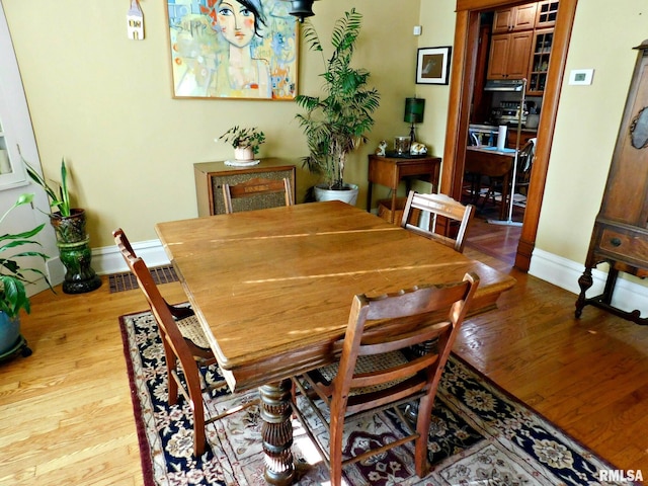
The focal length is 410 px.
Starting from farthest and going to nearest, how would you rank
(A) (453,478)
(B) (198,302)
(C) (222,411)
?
1. (C) (222,411)
2. (A) (453,478)
3. (B) (198,302)

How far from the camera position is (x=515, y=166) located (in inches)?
189

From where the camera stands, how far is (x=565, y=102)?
3.13 meters

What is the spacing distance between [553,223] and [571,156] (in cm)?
54

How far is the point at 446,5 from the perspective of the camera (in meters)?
4.00

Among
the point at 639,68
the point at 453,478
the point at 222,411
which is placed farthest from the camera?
the point at 639,68

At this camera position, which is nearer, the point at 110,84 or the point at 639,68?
the point at 639,68

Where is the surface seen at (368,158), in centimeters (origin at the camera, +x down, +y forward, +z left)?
(-92, 448, -48)

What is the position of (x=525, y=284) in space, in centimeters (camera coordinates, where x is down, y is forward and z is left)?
(33, 337, -165)

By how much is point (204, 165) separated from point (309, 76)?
1325mm

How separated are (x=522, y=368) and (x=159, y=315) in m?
1.96

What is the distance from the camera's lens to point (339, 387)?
50.2 inches

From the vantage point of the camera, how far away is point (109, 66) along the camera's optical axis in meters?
3.15

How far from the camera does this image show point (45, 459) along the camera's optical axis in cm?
171

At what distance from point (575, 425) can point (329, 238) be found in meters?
1.43

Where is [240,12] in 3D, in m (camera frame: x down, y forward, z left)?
(-1.91, 3.43, 0.69)

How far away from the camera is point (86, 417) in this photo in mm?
1934

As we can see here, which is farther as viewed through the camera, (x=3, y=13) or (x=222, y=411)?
(x=3, y=13)

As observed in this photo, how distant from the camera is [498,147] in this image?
17.2ft

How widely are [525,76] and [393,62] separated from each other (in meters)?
2.88

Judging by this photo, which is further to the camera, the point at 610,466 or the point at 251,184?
the point at 251,184

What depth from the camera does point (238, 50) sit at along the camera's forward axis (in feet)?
11.5

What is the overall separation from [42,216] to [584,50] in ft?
13.7
